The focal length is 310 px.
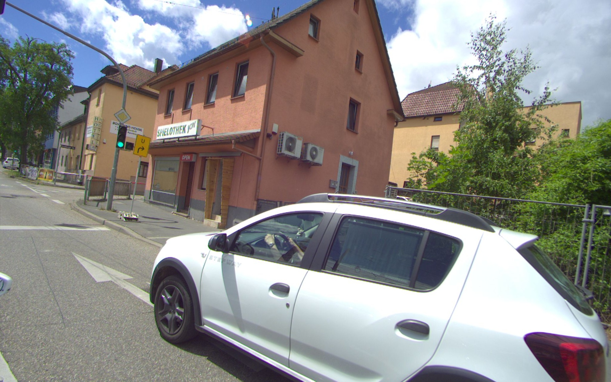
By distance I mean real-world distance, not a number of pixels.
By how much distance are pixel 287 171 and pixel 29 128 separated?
102ft

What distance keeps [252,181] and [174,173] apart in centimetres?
636

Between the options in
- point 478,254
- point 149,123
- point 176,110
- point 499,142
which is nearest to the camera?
point 478,254

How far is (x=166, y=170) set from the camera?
51.9ft

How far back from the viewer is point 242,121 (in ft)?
37.5

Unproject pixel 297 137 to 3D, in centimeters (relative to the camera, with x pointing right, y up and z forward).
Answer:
(-33, 212, 1119)

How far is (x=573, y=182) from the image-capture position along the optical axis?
19.2 ft

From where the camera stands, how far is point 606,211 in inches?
220

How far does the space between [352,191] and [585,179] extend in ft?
30.4

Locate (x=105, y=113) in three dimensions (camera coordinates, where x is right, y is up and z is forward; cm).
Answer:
(-1627, 668, 2537)

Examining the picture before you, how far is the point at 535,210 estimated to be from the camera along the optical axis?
6.32 metres

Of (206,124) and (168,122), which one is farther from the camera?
(168,122)

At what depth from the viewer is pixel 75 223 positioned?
898cm

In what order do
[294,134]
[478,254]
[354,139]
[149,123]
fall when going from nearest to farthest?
[478,254] → [294,134] → [354,139] → [149,123]

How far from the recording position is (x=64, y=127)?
35203mm

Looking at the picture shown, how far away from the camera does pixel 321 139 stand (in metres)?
12.8

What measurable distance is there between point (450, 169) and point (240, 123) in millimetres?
7505

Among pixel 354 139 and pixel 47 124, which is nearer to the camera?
pixel 354 139

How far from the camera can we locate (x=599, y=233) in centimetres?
555

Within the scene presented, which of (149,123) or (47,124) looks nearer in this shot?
(149,123)

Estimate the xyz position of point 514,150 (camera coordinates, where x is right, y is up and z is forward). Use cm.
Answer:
(544, 125, 822)

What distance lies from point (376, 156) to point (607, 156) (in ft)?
33.6

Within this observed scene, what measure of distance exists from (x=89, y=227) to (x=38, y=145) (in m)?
32.7
